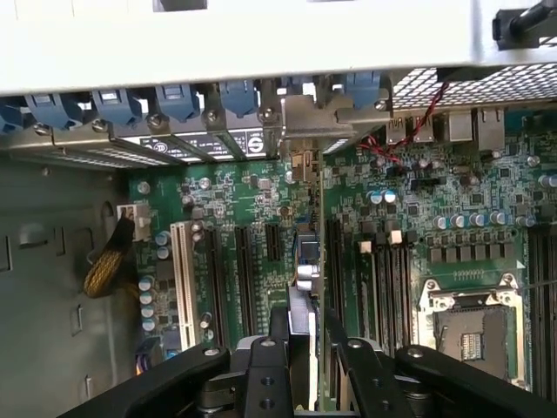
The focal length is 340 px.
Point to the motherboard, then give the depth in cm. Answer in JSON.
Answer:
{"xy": [253, 200], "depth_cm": 23.4}

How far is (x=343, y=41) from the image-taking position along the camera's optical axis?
0.267ft

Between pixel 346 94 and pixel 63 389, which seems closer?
pixel 346 94

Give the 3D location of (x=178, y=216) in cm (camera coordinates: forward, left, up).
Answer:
(23.4, 6.8, -0.2)

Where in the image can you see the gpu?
(303,256)

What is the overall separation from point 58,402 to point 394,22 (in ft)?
0.660

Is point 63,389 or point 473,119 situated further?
point 473,119

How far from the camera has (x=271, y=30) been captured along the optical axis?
81 millimetres

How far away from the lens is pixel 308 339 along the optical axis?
124mm

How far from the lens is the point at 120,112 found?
113 mm

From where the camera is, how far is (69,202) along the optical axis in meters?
0.177

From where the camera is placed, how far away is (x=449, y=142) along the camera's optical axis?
0.690ft

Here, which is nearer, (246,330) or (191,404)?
(191,404)

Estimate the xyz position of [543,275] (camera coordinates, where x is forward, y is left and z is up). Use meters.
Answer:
(0.239, -0.187, -0.044)

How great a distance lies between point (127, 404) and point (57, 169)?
5.29 inches

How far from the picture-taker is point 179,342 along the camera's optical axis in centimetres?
23.2

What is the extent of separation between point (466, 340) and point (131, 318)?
234mm

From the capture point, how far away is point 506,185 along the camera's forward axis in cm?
23.7

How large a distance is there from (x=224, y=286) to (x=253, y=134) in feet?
0.419
